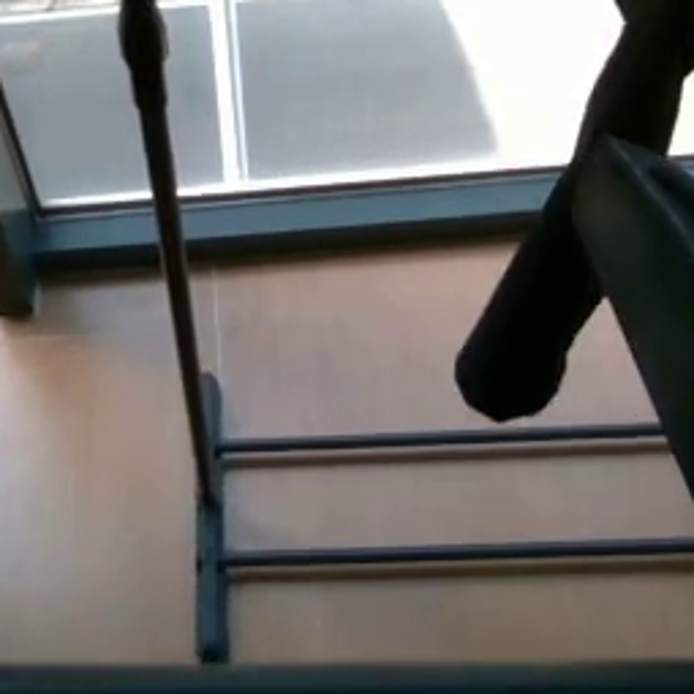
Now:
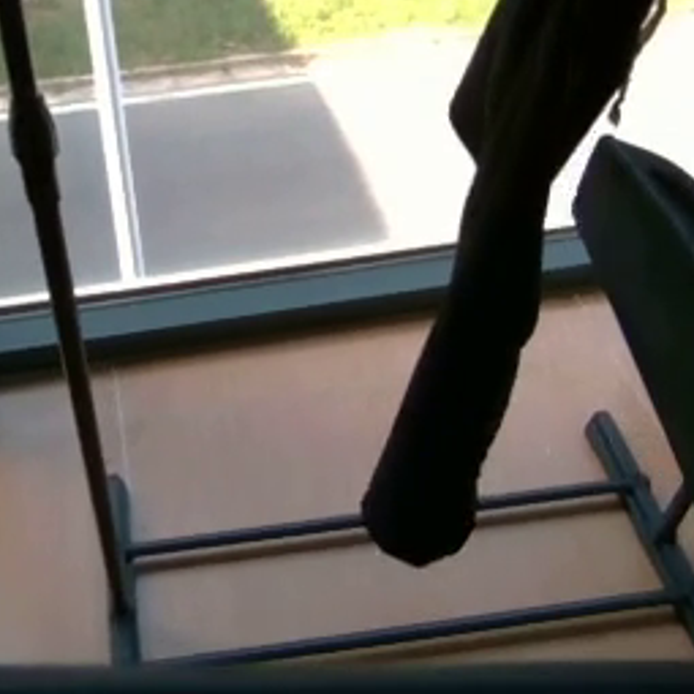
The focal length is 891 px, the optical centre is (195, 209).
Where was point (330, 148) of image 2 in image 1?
[448, 57]
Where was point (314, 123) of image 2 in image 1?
[431, 28]
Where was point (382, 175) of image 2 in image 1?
[502, 88]
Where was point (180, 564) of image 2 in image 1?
[270, 464]
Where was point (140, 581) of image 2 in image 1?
[228, 476]
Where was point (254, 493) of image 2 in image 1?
[345, 400]
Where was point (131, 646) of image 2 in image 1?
[216, 537]
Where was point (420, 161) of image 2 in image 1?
[539, 74]
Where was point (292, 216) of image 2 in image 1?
[403, 126]
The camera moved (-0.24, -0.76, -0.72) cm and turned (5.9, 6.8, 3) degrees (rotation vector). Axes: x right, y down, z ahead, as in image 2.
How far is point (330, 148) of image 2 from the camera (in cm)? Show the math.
In image 1: (448, 57)
Lens distortion: small
Corrected for the turn = (448, 57) rotated by (-5.9, -6.8, -3) degrees = (329, 143)
Shift in y = 143 - 148 = -5 px, too small to triangulate
Depth ≈ 136.4 cm
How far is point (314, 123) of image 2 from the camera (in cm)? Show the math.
In image 1: (431, 28)
Lens distortion: small
Corrected for the turn = (431, 28) rotated by (-5.9, -6.8, -3) degrees = (311, 116)
Shift in y = 116 - 123 = -7 px, too small to triangulate
Depth ≈ 132.8 cm
